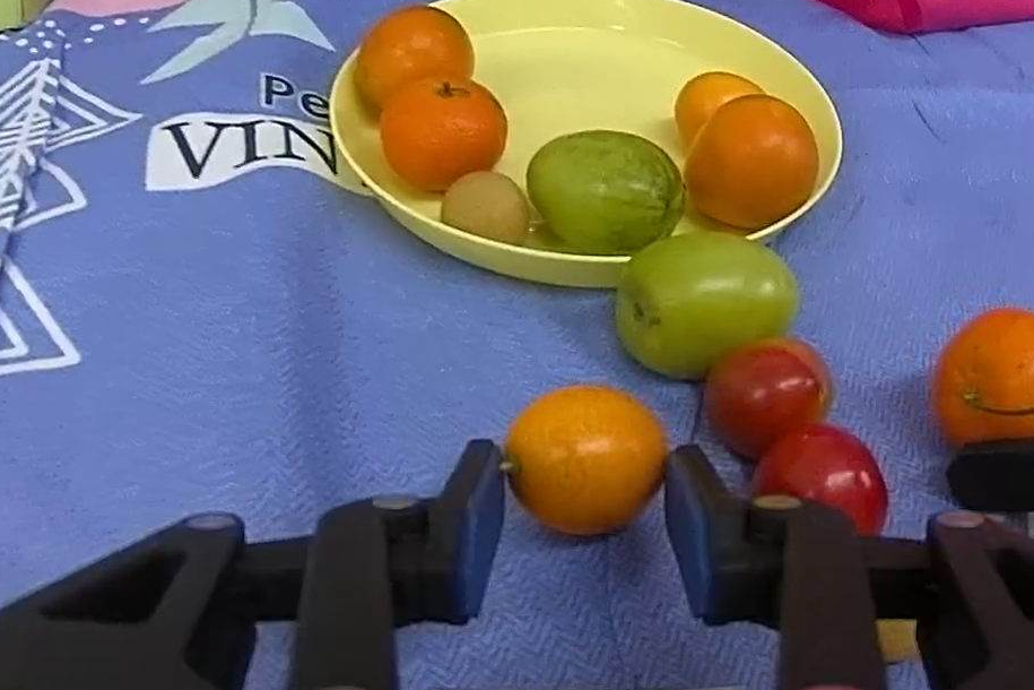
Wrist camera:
Based on the photo, is the small orange fruit at pixel (587, 458) narrow enough to grip with fingers that open to 4.7 centimeters?
1) No
2) Yes
Answer:
2
Determine whether the blue cloth at pixel (122, 416) must move left or right to become horizontally centred in the image.
1) left
2) right
Answer:
2
What horizontal direction, left or right, takes the small orange fruit at pixel (587, 458) to the blue cloth at pixel (122, 416) in this picture?
1) left
2) right
Answer:
1
Would you say the small kiwi is farther from the viewer than the small orange fruit at pixel (587, 458), or closer to the viewer?
1) closer
2) farther
Answer:
2
